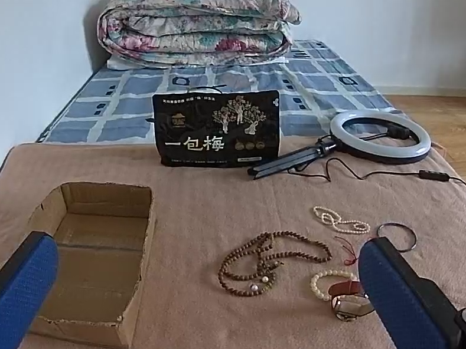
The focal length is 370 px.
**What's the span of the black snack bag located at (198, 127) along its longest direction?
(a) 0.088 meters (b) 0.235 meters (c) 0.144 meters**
(b)

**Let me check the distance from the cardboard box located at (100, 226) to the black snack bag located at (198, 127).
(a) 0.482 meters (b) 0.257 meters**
(b)

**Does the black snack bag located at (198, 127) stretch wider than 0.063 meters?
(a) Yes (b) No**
(a)

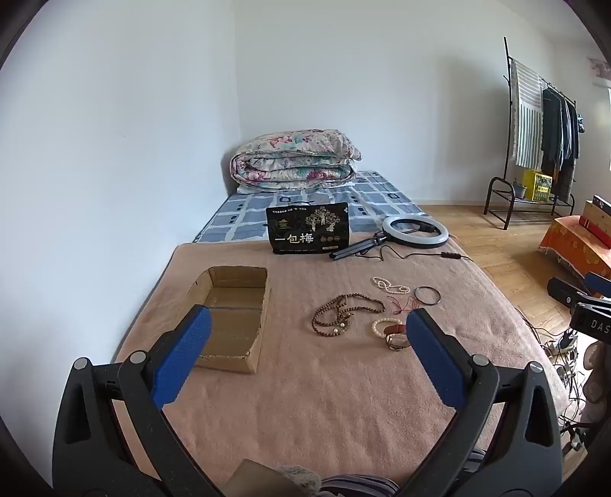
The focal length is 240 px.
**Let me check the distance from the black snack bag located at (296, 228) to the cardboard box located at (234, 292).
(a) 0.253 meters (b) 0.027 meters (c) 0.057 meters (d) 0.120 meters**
(a)

